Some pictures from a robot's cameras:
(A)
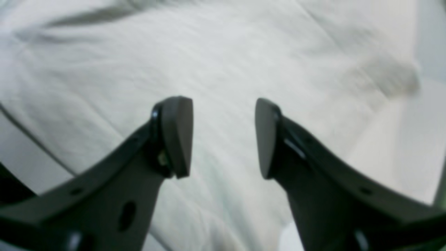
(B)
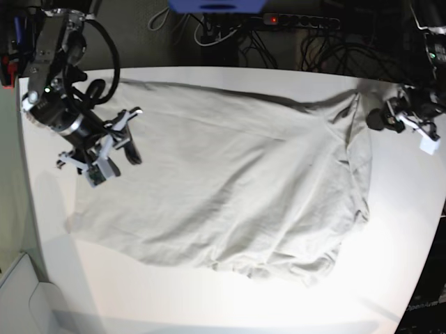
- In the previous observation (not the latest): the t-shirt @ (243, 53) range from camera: 0.251 m
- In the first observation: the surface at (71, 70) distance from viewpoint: 0.228 m
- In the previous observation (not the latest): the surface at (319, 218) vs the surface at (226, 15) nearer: The surface at (319, 218)
